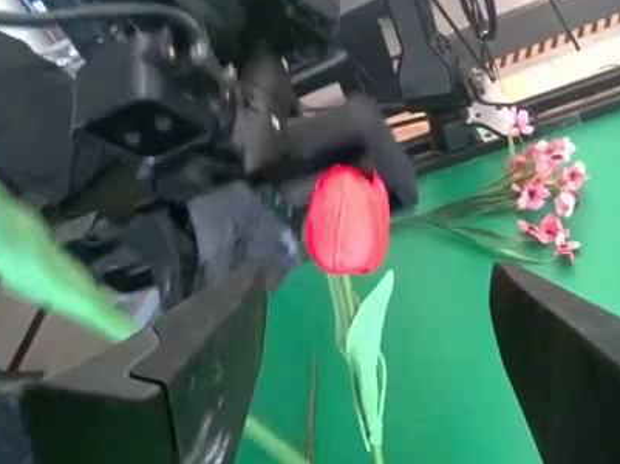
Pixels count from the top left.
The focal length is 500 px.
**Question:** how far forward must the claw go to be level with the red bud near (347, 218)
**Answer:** 9 cm

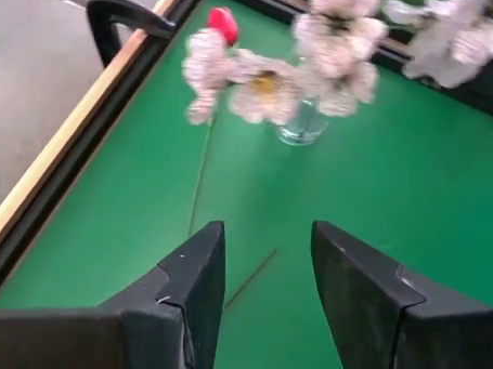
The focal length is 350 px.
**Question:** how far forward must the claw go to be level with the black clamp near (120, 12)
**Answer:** 33 cm

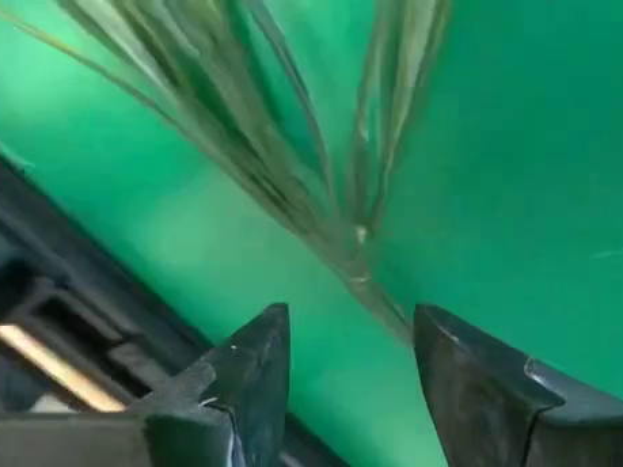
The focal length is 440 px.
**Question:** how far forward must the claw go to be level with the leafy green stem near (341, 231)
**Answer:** 4 cm

